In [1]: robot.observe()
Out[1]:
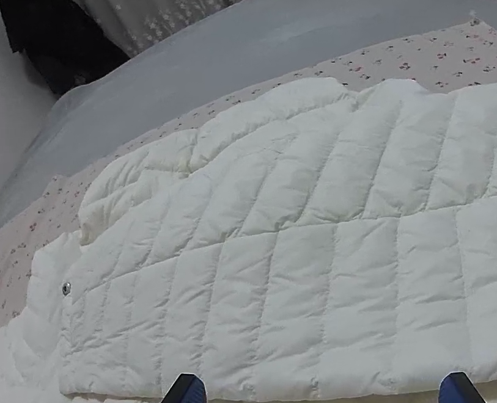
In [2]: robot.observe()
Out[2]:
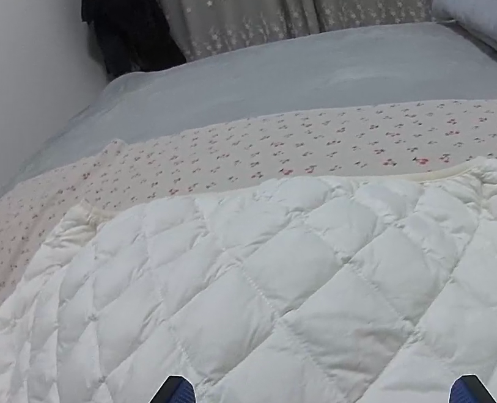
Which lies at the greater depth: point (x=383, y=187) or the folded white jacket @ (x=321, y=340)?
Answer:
Point (x=383, y=187)
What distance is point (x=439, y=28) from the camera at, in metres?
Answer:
1.030 m
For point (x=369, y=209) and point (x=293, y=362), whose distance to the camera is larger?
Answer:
Point (x=369, y=209)
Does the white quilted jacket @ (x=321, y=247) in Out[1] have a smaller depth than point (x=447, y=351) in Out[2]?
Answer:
No
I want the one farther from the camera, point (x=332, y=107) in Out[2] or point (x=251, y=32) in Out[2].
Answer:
Point (x=251, y=32) in Out[2]
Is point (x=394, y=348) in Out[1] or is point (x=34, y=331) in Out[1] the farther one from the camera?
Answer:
Point (x=34, y=331) in Out[1]
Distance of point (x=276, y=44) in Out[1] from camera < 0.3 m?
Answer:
No
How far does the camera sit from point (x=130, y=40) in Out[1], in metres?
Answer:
2.010 m
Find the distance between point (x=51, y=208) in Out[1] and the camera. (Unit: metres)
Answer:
0.604 m
